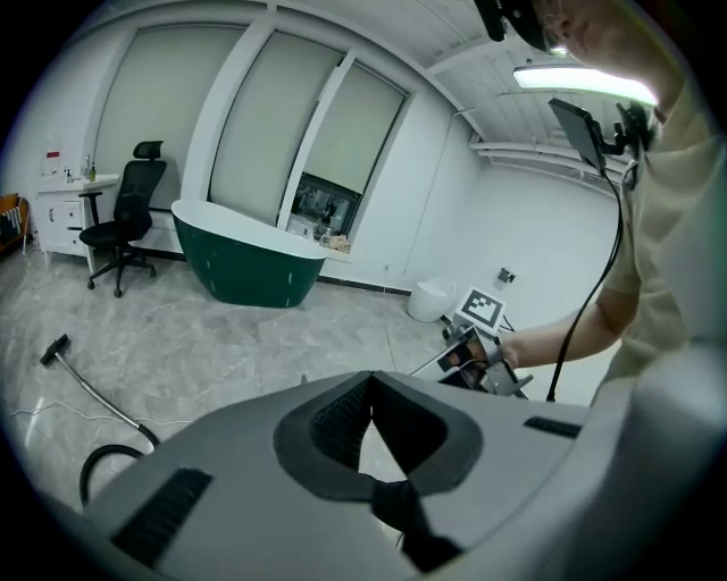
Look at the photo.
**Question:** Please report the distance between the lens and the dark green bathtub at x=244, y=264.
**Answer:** ~100 centimetres

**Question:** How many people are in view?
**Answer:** Just one.

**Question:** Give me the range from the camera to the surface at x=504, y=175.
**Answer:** ~176 centimetres

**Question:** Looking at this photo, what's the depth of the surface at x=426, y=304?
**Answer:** ~207 centimetres

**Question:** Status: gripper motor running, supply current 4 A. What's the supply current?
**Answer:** The supply current is 4 A.

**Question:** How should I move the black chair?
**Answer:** Roll it on its wheels.

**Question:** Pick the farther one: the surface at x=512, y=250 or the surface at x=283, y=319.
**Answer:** the surface at x=512, y=250

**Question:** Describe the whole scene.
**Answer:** This is a bright, white-walled room with a grey marbled floor and tall windows covered by blinds. A green and white tub, a black chair and a white cabinet are along the far side, with a vacuum hose on the floor. A person in a light shirt stands on the right, and gripper jaws fill the foreground.

